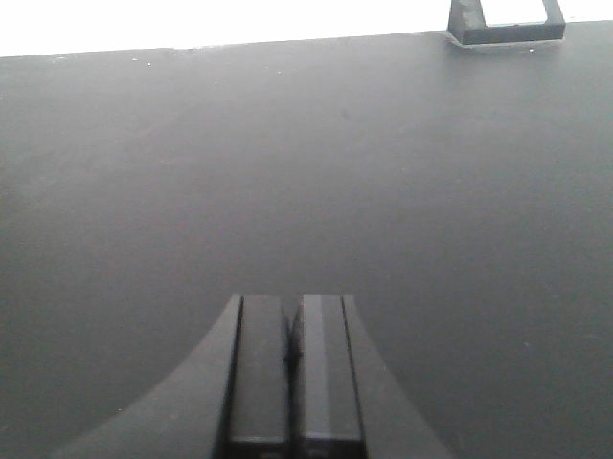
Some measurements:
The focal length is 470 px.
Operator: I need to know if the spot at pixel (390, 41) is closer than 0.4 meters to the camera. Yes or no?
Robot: no
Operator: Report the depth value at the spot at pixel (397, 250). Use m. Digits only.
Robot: 0.338
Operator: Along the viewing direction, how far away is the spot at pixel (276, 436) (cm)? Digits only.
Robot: 7.5
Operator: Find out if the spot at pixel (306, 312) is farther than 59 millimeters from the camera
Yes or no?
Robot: yes
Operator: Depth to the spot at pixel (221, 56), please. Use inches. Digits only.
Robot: 30.9
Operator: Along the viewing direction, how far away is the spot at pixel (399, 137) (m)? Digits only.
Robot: 0.486
